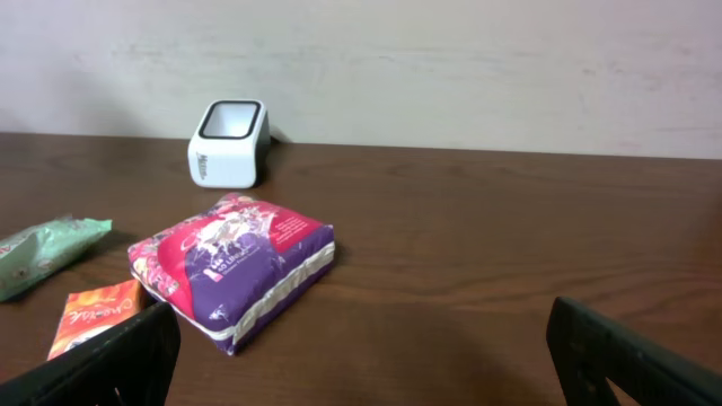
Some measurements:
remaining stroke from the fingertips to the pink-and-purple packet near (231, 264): 154 millimeters
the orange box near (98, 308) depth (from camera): 271 millimeters
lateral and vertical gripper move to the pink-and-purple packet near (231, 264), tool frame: 94 millimeters to the left / 83 millimeters down
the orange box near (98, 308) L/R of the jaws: Left
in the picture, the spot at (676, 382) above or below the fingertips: Below
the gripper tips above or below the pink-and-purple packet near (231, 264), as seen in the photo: Below
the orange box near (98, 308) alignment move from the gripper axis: 195 millimeters to the left / 114 millimeters down
